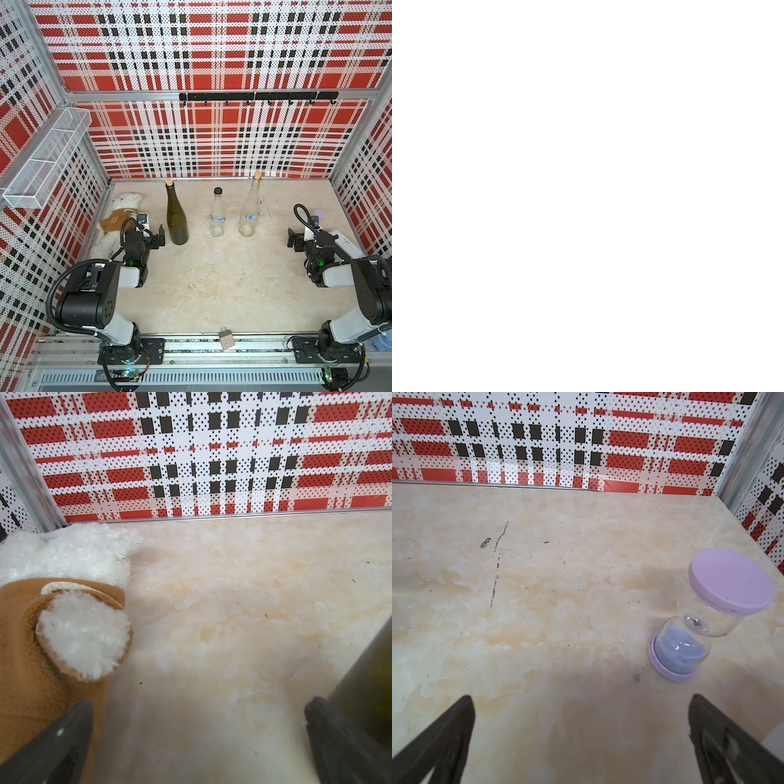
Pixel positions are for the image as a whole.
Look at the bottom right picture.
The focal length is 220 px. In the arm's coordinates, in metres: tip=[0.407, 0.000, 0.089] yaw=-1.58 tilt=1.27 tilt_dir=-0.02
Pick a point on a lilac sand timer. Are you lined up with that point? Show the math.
Lilac sand timer: at (713, 613)
Where the gripper would land if lowered vertically: (572, 753)
Error right in the image ~ 0.081 m
Error up in the image ~ 0.052 m
Image right, in the arm's axes = (cos(yaw), sin(yaw)) = (cos(-1.58), sin(-1.58)) = (-0.009, -1.000)
Image up, in the arm's axes = (-sin(yaw), cos(yaw)) = (1.000, -0.009)
Move = error right * image right + error up * image up = 0.081 * (-0.009, -1.000) + 0.052 * (1.000, -0.009) = (0.051, -0.081) m
Goal = tip + move = (0.407, 0.000) + (0.051, -0.081) = (0.458, -0.081) m
Distance to move = sqrt(0.051**2 + (-0.081)**2) = 0.096 m
Lined up (within 0.02 m)? 0.096 >= 0.02, so no
